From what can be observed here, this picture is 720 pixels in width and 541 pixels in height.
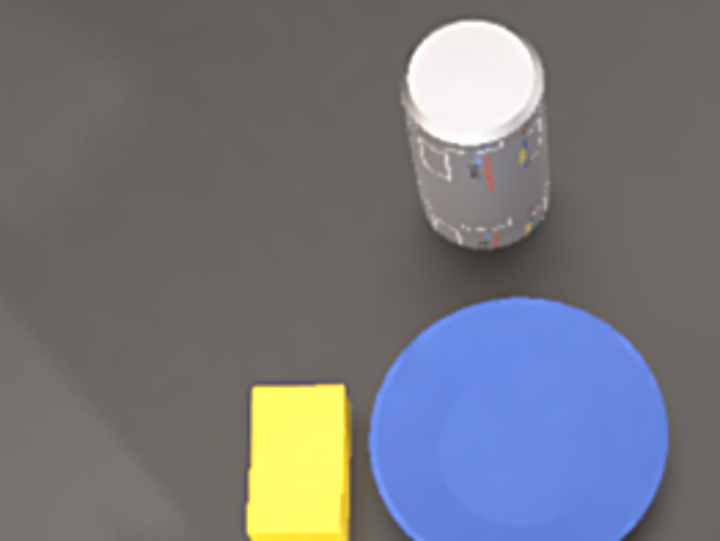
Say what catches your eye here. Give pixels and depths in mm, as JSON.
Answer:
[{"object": "block", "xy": [300, 468], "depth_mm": 1030}, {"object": "plate", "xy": [518, 438], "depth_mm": 1052}, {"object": "can", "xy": [479, 133], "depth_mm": 991}]

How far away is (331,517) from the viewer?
1019 millimetres

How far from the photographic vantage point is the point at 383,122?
1137 millimetres

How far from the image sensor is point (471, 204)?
3.446 ft

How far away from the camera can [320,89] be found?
3.769 feet

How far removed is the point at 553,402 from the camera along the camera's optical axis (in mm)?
1058

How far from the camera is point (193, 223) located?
1.124 m

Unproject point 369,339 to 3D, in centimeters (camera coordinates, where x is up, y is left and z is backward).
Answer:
(-3.4, -0.5, -108.7)

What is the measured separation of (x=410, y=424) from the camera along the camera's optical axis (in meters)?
1.053

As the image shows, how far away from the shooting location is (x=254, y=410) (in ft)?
3.430
